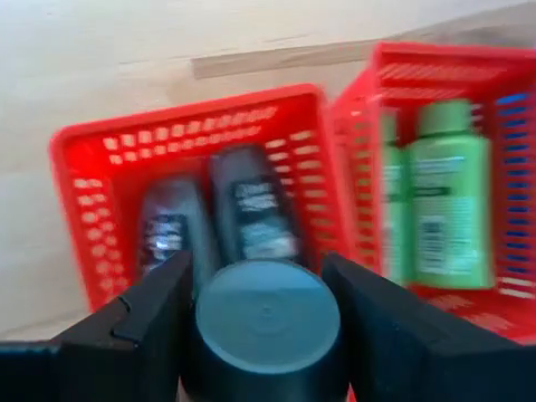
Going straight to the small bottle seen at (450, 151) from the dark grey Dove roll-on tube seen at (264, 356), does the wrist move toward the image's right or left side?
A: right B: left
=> A
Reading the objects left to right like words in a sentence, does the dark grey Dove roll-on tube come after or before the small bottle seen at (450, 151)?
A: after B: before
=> B
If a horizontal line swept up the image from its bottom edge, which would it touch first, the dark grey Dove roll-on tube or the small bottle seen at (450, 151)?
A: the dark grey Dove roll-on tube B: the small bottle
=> A
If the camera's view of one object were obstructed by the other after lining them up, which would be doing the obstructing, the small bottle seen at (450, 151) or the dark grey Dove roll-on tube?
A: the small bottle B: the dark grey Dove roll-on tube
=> B
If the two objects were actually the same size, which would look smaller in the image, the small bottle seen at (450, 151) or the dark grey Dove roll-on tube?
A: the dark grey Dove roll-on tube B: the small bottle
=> B
